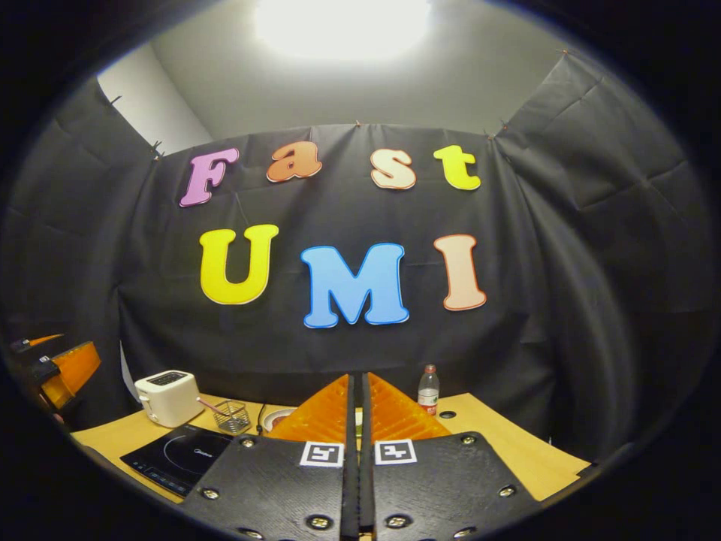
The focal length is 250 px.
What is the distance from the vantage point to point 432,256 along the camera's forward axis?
2.695 ft

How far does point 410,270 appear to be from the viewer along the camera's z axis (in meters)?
0.811

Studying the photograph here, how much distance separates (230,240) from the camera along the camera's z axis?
81.3 centimetres

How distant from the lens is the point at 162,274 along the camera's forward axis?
0.774m

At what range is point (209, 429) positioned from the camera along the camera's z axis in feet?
1.480

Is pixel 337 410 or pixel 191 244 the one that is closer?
pixel 337 410

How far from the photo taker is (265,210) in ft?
2.765

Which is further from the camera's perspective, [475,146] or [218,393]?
[475,146]

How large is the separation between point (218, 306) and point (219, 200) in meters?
0.491

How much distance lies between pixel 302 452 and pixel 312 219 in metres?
0.845

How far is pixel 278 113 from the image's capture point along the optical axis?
175.9 cm

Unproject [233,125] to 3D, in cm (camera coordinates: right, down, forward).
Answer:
(-127.2, -169.2, 179.1)

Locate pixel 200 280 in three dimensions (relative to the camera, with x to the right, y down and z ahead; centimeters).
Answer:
(-61.5, 4.1, 78.1)

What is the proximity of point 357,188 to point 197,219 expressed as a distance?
0.683m

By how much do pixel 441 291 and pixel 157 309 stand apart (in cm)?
114.9

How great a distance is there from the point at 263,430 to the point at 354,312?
1.708ft

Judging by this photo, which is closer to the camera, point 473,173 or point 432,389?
point 432,389

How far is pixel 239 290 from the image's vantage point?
775mm

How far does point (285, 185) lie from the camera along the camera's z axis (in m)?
0.868

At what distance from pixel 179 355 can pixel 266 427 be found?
51.3 cm

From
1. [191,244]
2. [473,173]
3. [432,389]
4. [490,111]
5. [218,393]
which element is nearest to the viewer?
[432,389]

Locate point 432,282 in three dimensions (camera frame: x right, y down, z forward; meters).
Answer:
(0.247, 0.048, 0.804)

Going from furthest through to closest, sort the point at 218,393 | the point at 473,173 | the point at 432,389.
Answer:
the point at 473,173 → the point at 218,393 → the point at 432,389
